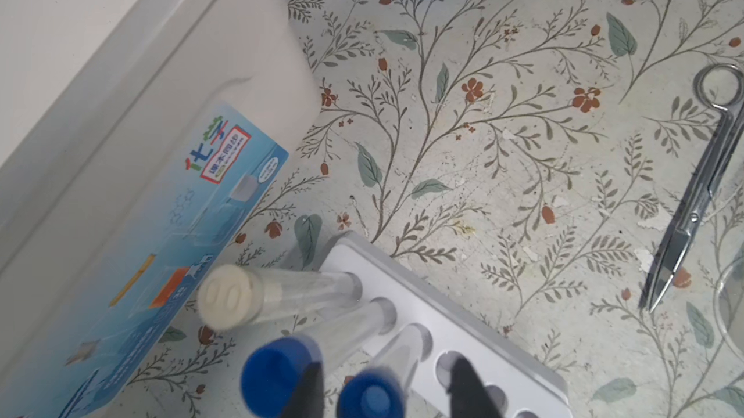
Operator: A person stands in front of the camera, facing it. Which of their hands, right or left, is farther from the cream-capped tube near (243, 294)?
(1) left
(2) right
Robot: (1)
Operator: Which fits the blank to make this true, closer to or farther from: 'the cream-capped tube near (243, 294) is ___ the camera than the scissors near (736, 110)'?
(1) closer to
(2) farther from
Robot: (1)
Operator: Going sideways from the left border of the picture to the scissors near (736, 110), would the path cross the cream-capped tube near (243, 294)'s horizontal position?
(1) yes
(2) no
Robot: (1)
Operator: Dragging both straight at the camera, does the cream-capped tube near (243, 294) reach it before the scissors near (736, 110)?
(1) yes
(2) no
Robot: (1)
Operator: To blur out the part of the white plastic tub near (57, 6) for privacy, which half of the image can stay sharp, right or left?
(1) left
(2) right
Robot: (2)
